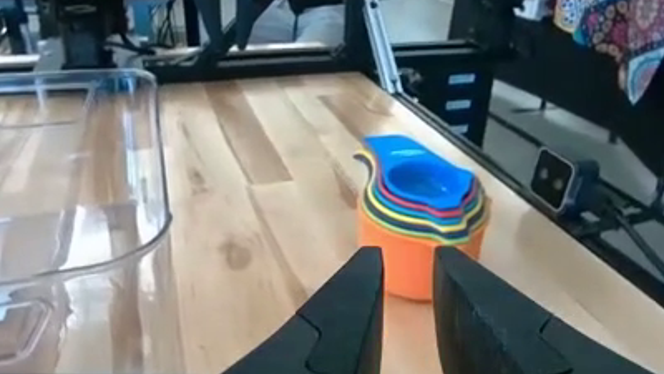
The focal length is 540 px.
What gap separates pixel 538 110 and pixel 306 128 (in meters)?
2.787

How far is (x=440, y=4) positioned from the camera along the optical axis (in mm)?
5186

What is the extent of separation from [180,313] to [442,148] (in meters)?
0.324

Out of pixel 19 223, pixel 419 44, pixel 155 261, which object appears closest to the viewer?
pixel 155 261

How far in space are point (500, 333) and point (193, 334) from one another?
0.275m

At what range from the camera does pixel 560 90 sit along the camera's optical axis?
2.879 m

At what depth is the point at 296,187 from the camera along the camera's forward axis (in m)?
0.474

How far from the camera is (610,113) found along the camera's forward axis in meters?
2.525

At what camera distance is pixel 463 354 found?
0.084 meters

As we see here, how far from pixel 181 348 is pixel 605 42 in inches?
105.50

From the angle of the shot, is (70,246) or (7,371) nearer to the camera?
(7,371)

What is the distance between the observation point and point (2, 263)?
37.2 cm

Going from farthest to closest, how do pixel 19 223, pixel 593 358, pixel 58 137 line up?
pixel 58 137 → pixel 19 223 → pixel 593 358

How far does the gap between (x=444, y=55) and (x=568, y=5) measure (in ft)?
7.572

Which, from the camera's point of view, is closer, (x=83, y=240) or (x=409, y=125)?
(x=83, y=240)

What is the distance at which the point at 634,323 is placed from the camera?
1.061 feet

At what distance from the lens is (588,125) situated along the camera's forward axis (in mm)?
2756

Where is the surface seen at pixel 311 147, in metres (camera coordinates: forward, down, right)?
(0.551, -0.041, -0.020)

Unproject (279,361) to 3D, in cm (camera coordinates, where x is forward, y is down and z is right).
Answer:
(6.2, 2.0, -0.6)

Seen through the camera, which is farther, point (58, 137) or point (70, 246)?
point (58, 137)

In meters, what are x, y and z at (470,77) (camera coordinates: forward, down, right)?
(0.846, -0.176, 0.223)

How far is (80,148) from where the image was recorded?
0.535 m

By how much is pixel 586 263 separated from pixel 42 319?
0.359m
